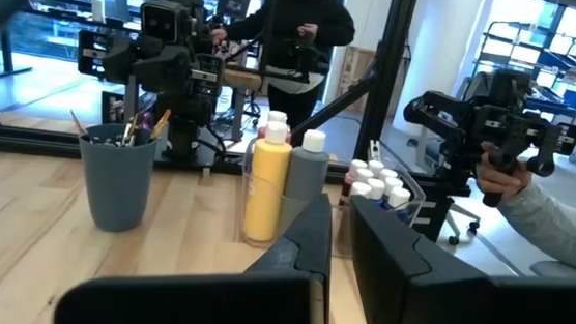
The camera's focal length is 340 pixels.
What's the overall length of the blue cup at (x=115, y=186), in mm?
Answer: Best guess, 137 millimeters.
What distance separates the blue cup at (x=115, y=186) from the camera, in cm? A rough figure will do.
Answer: Roughly 40 centimeters from the viewpoint.
